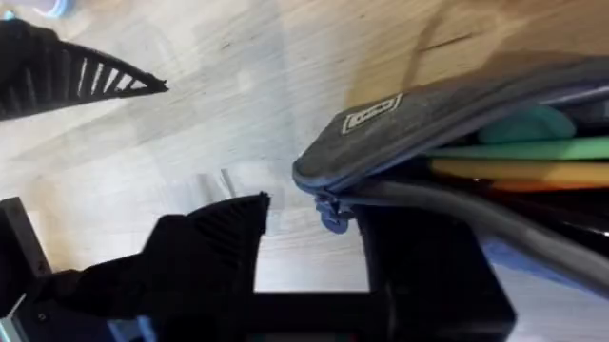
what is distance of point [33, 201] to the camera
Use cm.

57.4 cm

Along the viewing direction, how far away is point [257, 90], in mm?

293 mm

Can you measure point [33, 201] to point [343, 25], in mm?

603 mm

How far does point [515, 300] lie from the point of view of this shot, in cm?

23.6 cm

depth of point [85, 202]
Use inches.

19.3 in

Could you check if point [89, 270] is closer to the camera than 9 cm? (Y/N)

N

